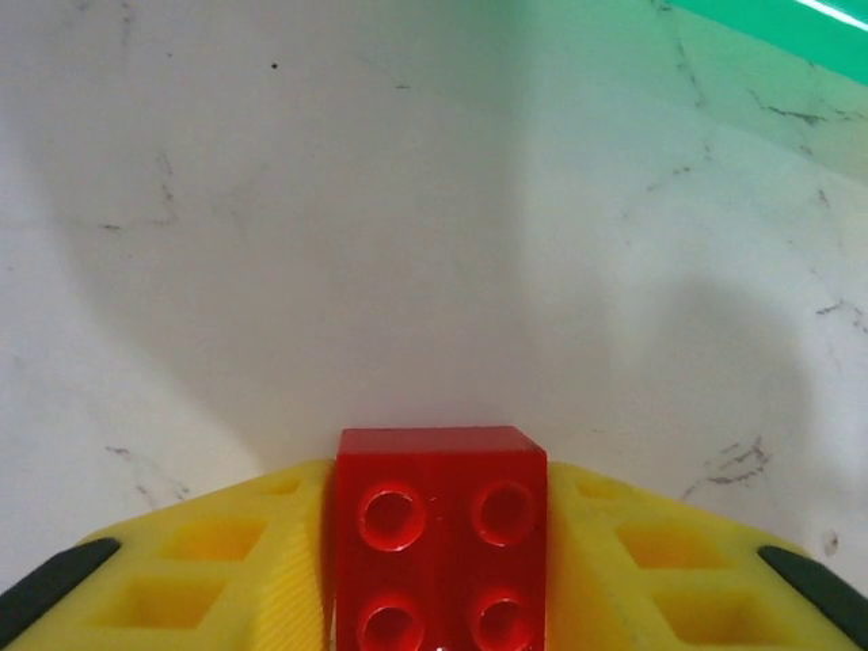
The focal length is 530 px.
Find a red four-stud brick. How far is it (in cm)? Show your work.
Location: (441, 544)
Endpoints: (334, 539), (547, 539)
Size in the image = 547 − 334 = 213 px
True size ≈ 3.2 cm
Depth = focal length × true size / size in the image = 530 × 3.2 / 213 = 8.0 cm
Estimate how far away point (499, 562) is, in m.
0.080
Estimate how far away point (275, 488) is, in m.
0.081
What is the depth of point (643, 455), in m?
0.102
